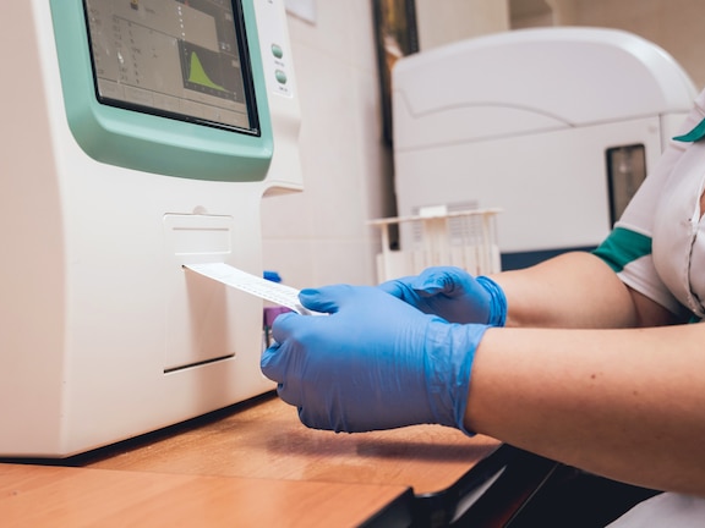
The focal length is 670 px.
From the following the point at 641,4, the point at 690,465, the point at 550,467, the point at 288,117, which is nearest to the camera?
the point at 690,465

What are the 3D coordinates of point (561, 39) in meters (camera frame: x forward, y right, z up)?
(1.40, 0.44, 0.47)

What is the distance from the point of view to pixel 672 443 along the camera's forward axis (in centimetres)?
47

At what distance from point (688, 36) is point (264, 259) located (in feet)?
11.5

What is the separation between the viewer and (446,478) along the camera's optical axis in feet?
1.53

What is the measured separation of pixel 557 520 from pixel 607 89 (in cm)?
92

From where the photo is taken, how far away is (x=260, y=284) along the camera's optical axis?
2.17ft

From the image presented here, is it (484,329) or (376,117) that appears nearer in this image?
(484,329)

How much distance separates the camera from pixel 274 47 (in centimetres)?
86

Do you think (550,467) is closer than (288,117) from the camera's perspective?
Yes

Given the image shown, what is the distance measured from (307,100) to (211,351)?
86cm

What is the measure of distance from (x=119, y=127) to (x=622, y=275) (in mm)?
735

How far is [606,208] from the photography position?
1.39 metres

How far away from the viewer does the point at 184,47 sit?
707mm

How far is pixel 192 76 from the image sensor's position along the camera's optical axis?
2.34 feet

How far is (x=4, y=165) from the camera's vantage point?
0.59 metres

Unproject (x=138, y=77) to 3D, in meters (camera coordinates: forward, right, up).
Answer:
(0.65, -0.21, 0.18)

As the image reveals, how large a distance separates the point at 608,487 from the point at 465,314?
12.0 inches

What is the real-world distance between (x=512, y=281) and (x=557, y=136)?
64cm

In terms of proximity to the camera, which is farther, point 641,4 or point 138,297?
point 641,4

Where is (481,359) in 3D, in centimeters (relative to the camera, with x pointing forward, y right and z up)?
(51, 10, -7)

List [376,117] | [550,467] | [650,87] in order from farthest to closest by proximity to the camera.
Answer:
1. [376,117]
2. [650,87]
3. [550,467]

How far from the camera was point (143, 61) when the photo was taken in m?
0.65
